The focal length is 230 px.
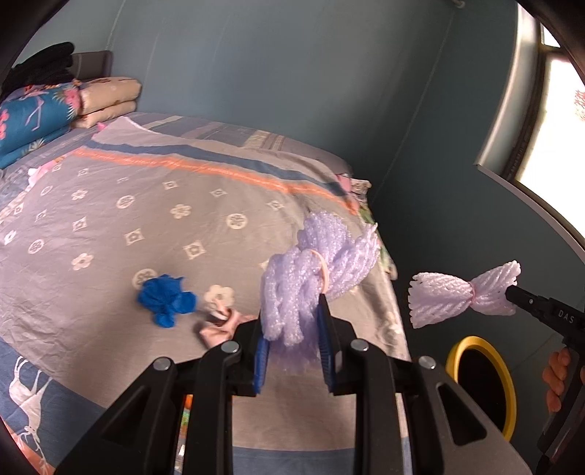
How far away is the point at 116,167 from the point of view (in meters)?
0.498

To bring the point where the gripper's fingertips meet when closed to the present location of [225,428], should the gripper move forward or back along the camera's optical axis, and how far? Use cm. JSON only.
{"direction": "back", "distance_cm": 8.8}

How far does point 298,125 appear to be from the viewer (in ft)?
4.598

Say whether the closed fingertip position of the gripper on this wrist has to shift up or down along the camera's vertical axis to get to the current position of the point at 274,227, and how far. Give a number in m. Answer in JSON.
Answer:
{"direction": "up", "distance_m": 0.082}

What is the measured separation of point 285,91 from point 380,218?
43.53 inches

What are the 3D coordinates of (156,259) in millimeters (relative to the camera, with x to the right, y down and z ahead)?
(-247, 21, 354)

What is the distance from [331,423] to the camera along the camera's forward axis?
229 mm

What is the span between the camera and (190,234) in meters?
0.420

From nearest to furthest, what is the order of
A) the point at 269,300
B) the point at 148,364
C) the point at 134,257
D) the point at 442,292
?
the point at 269,300 → the point at 442,292 → the point at 148,364 → the point at 134,257

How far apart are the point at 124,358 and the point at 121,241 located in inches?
9.49

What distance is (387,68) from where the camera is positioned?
1057 mm

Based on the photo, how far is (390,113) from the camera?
4.119 ft

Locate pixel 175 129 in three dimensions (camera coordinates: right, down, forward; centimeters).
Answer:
(-66.5, -67.8, 102.4)

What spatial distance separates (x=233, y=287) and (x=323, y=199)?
1.281ft

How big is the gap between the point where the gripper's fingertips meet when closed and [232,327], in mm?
185

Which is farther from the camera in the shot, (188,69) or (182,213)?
(188,69)

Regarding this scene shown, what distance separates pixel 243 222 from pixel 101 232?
1.060 ft

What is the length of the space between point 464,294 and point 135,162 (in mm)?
831

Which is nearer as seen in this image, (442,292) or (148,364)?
(442,292)

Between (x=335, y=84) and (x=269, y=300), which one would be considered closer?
(x=269, y=300)

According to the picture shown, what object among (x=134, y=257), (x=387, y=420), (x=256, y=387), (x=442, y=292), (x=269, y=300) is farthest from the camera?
(x=134, y=257)

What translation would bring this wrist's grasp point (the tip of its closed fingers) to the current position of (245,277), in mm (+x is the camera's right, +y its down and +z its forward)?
(-83, 17, 262)

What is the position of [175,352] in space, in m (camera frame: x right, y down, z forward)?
(-0.158, 0.140, 0.249)

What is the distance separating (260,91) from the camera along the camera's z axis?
1.265 meters

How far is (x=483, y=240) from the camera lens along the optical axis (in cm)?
58.3

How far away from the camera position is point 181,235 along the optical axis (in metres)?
0.411

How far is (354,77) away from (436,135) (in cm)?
66.5
